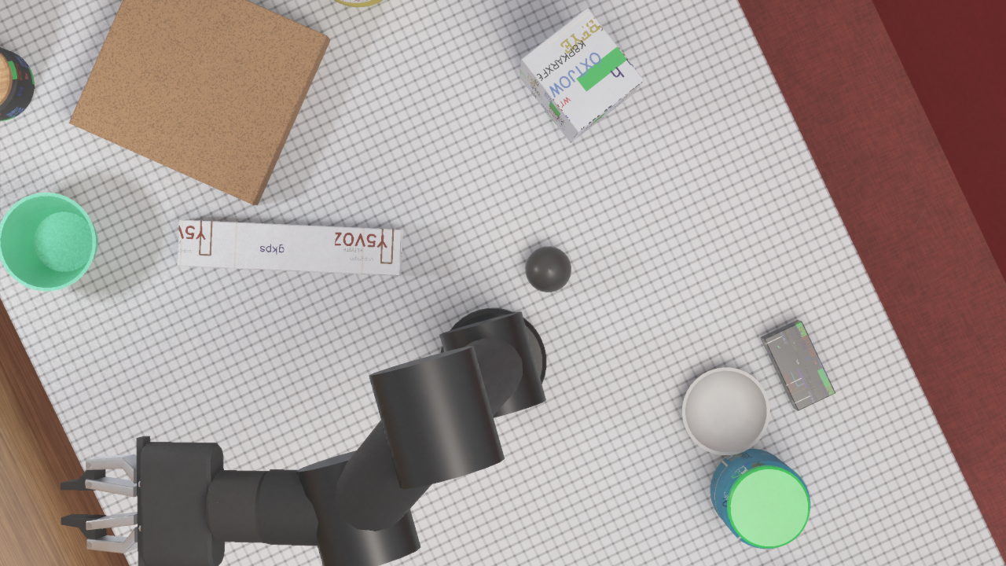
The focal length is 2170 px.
1. Do you think the surface at (926,86) or the box at (290,248) is closer to the camera? Answer in a sentence.
In this photo, of the surface at (926,86) and the box at (290,248), the one closer to the camera is the box at (290,248).
2. Could you estimate how far the ball at (548,269) is from the camera? Answer in a sentence.
The camera sees the ball at (548,269) at a depth of 1.98 meters.
3. depth from camera for the bowl at (725,411)
Answer in a sentence.
The bowl at (725,411) lies at roughly 2.02 meters from the camera.
4. How far is the surface at (580,462) from me, looking through this camera? Answer in a sentence.
The range from the camera to the surface at (580,462) is 2.02 meters.
5. What's the as-the-crow-flies distance from the ball at (548,269) to the surface at (611,194)? Answer in a sentence.
In the real scene, the ball at (548,269) and the surface at (611,194) are separated by 0.10 meters, point to point.
6. Report the point-to-point distance between the surface at (313,550) and the bowl at (725,411). Answer in a sentence.
The vector from the surface at (313,550) to the bowl at (725,411) has a length of 0.41 meters.
7. distance the box at (290,248) and the surface at (580,462)
Answer in a sentence.
Measured in 3D, the distance from the box at (290,248) to the surface at (580,462) is 0.34 meters.
